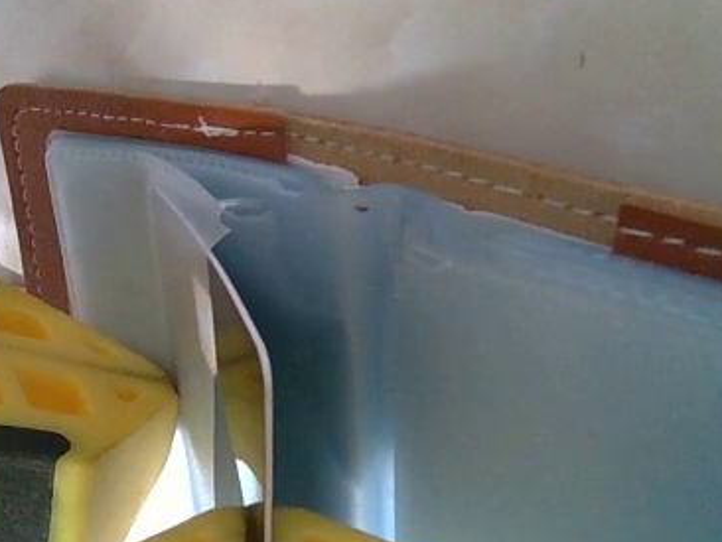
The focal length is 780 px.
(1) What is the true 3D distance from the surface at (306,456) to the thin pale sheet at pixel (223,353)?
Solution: It comes to 1.9 cm.
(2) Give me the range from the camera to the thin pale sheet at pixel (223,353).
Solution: Depth: 10.5 cm.
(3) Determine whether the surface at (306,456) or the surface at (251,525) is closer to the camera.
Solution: Closer: the surface at (251,525)
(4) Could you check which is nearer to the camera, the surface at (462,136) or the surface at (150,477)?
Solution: The surface at (462,136), I think.
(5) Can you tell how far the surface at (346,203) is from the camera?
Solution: About 9.8 cm from the camera.
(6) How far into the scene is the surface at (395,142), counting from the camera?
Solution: I'd say 9.5 cm.
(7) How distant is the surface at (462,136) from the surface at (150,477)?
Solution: Best guess: 7.0 cm.
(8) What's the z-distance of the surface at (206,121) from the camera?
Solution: 10.7 cm, roughly.
